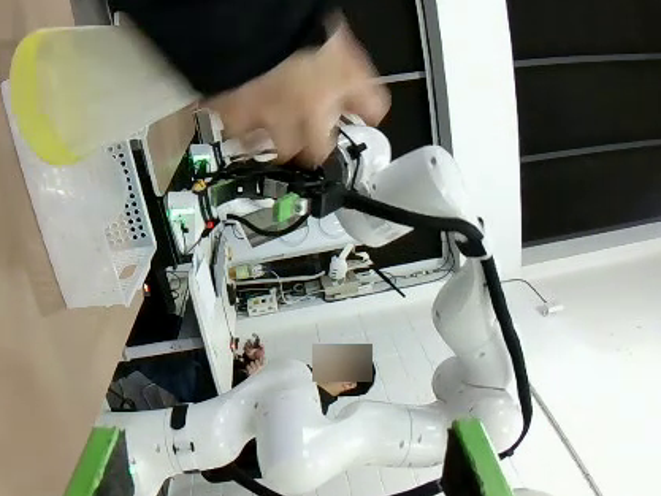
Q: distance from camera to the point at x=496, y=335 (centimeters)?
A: Around 79.4 centimeters.
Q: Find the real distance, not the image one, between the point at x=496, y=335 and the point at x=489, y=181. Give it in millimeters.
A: Looks like 4149 millimeters.
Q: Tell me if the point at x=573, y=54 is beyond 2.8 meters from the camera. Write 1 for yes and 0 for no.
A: 1
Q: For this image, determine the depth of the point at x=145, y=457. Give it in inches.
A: Close to 32.1 inches.
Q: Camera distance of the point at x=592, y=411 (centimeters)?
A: About 330.4 centimeters from the camera.
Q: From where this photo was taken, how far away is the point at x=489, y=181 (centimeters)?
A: Roughly 473.3 centimeters.
